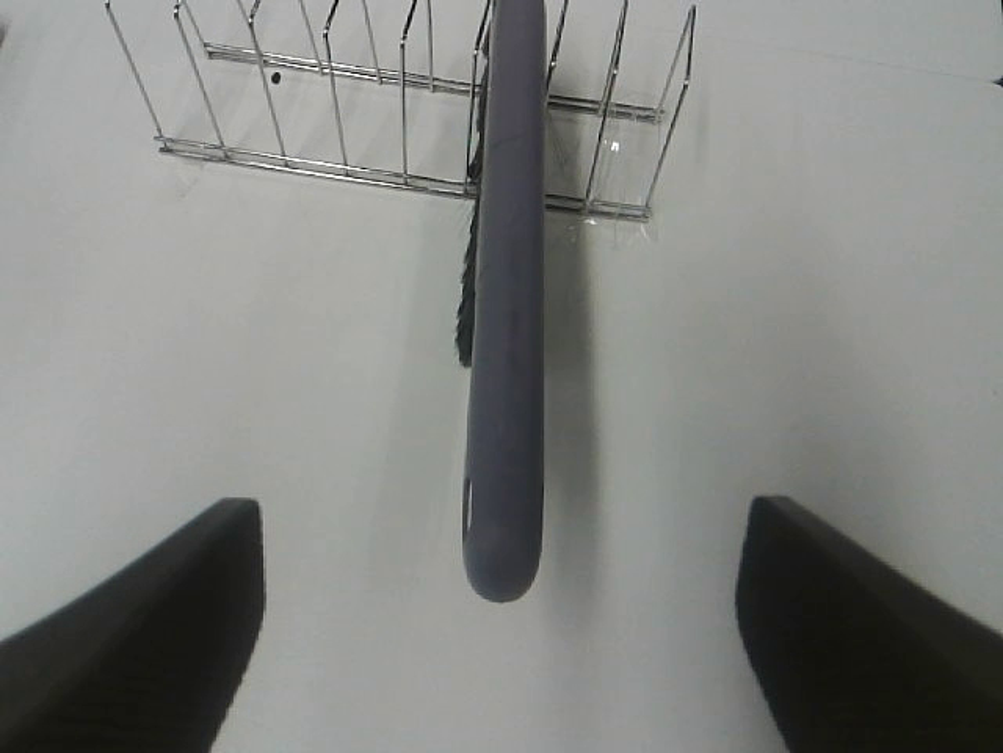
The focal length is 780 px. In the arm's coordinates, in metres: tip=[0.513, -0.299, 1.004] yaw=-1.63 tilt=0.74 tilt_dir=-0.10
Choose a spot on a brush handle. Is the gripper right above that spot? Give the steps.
Brush handle: at (503, 487)
Going straight down, the gripper lands at: (462, 626)
Offset right in the picture ≈ 0.010 m
Offset up in the picture ≈ 0.038 m
Picture right, in the arm's axes = (cos(yaw), sin(yaw)) = (cos(-1.63), sin(-1.63)) = (-0.059, -0.998)
Picture up, in the arm's axes = (-sin(yaw), cos(yaw)) = (0.998, -0.059)
Move = offset right × picture right + offset up × picture up = 0.010 × (-0.059, -0.998) + 0.038 × (0.998, -0.059) = (0.037, -0.012) m
New position = tip + move = (0.513, -0.299) + (0.037, -0.012) = (0.550, -0.311) m
Distance to move = √(0.037² + (-0.012)²) = 0.039 m
Lined up (within 0.02 m)? 0.039 ≥ 0.02, so no
